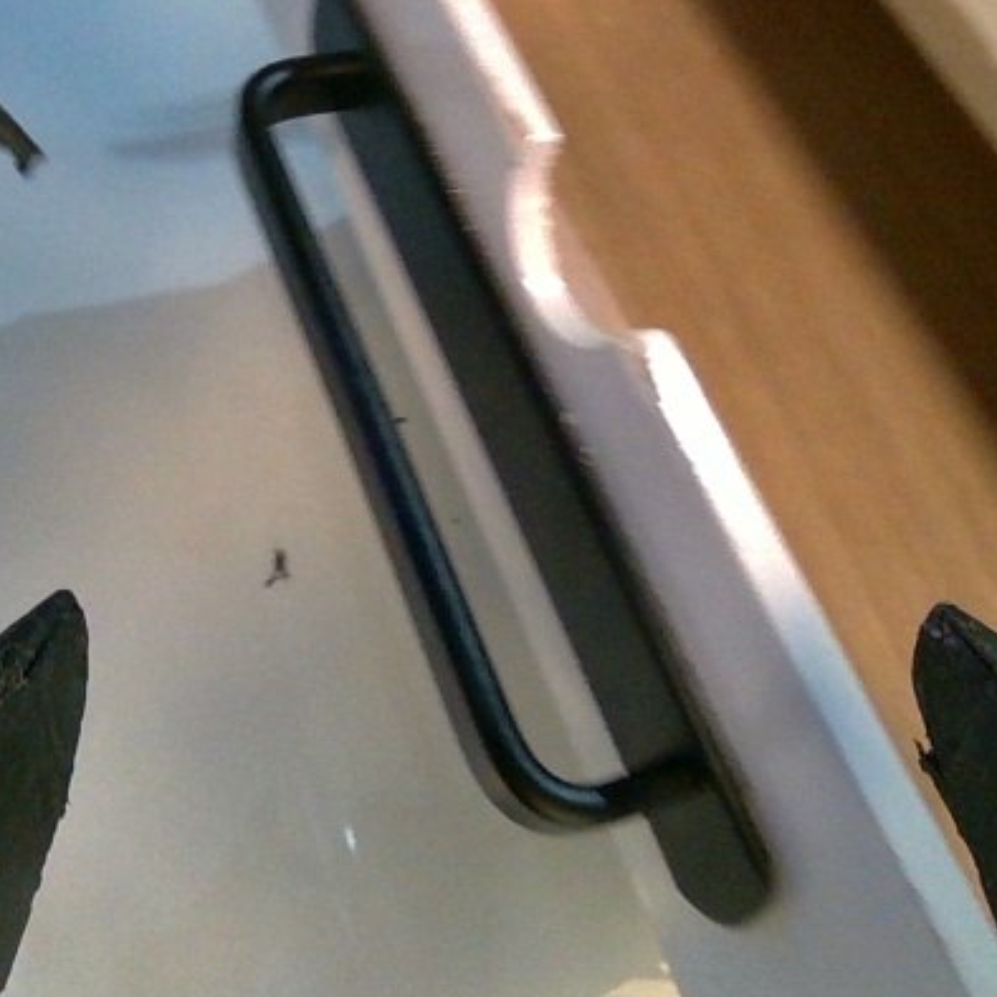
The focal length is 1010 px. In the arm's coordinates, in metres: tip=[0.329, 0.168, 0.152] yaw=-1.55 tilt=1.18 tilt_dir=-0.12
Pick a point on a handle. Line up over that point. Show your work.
Handle: pixel (368, 449)
Going straight down, the gripper lands at: (164, 951)
Error right in the image ≈ 0.000 m
Error up in the image ≈ 0.055 m
Image right, in the arm's axes = (cos(yaw), sin(yaw)) = (cos(-1.55), sin(-1.55)) = (0.021, -1.000)
Image up, in the arm's axes = (-sin(yaw), cos(yaw)) = (1.000, 0.021)
Move = error right × image right + error up × image up = 0.000 × (0.021, -1.000) + 0.055 × (1.000, 0.021) = (0.055, 0.001) m
Goal = tip + move = (0.329, 0.168) + (0.055, 0.001) = (0.384, 0.169) m
Distance to move = √(0.055² + 0.001²) = 0.055 m
Lined up before the move (within 0.02 m)? 0.055 ≥ 0.02, so no
